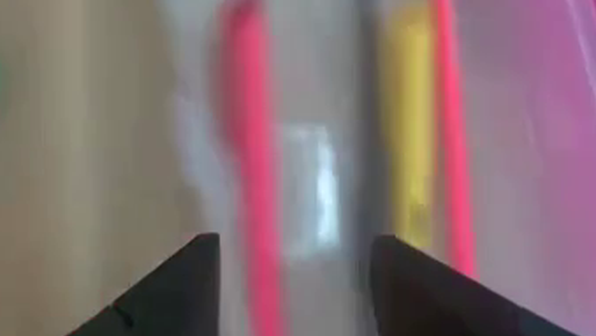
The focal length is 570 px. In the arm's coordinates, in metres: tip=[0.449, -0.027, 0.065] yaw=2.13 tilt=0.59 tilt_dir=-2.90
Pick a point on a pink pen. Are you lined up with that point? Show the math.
Pink pen: pixel (243, 11)
Where the gripper would land: (227, 264)
Error right in the picture ~ 0.004 m
Error up in the picture ~ 0.084 m
Picture right, in the arm's axes = (cos(yaw), sin(yaw)) = (cos(2.13), sin(2.13)) = (-0.531, 0.848)
Picture up, in the arm's axes = (-sin(yaw), cos(yaw)) = (-0.848, -0.531)
Move = error right * picture right + error up * picture up = 0.004 * (-0.531, 0.848) + 0.084 * (-0.848, -0.531) = (-0.073, -0.041) m
Goal = tip + move = (0.449, -0.027) + (-0.073, -0.041) = (0.376, -0.068) m
Length of the move = sqrt((-0.073)**2 + (-0.041)**2) = 0.084 m
Lined up (within 0.02 m)? 0.084 >= 0.02, so no
